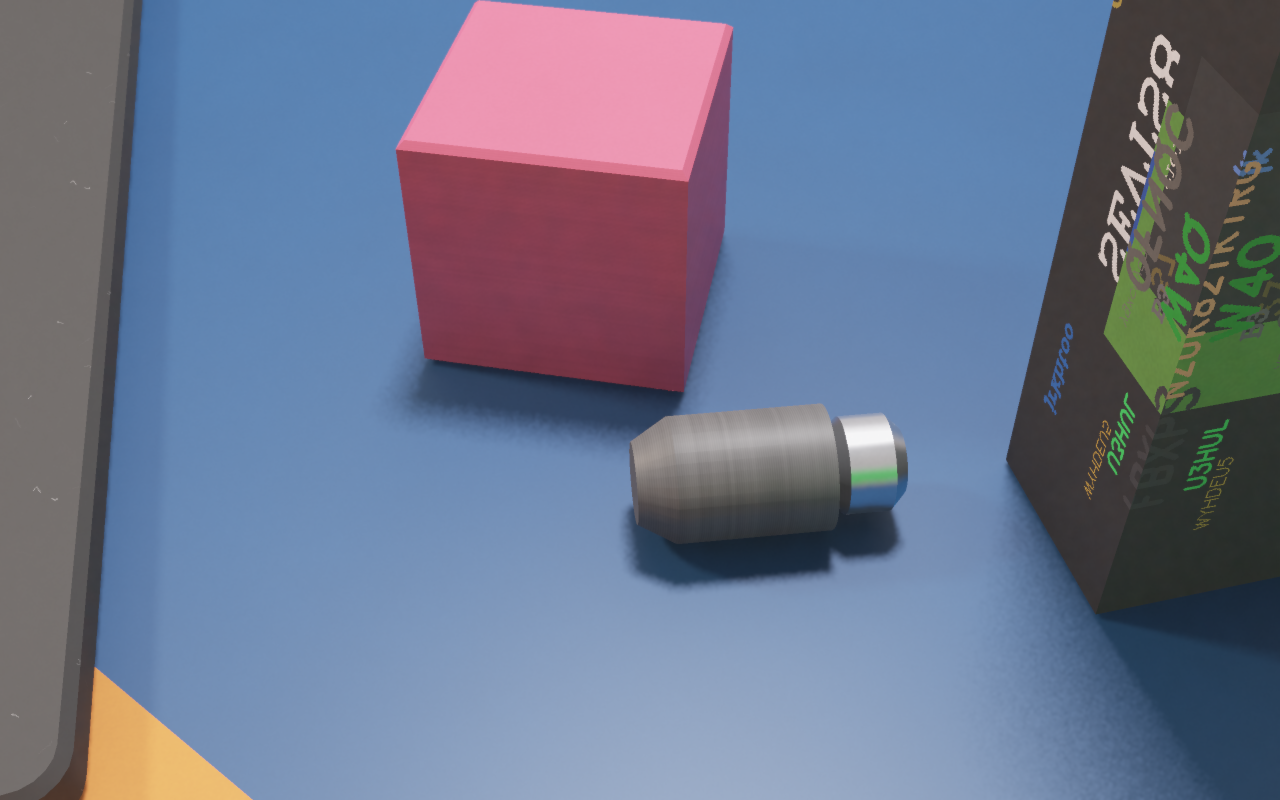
**Question:** How far is the plug @ (x=763, y=472) to the cube @ (x=569, y=192)?
**Answer:** 6.4 cm

**Question:** How far away from the viewer does the cube @ (x=569, y=192) sit?
**Answer:** 28.3 cm

**Question:** Of the two, the surface at (x=1219, y=164) and the plug @ (x=763, y=472), which is closest to the camera?
**Answer:** the surface at (x=1219, y=164)

**Question:** How far back from the lens is the surface at (x=1079, y=223)?
**Answer:** 25.2 cm

**Question:** What's the as-the-crow-flies distance from the surface at (x=25, y=123) to the surface at (x=1079, y=223)?
**Answer:** 25.2 cm

**Question:** Need depth of the surface at (x=30, y=480) from the camera.
**Answer:** 28.0 cm

**Question:** Does the camera see the surface at (x=25, y=123) from a shorter distance than the surface at (x=612, y=334)?
**Answer:** no

**Question:** Depth to the surface at (x=869, y=418), please.
**Answer:** 27.9 cm

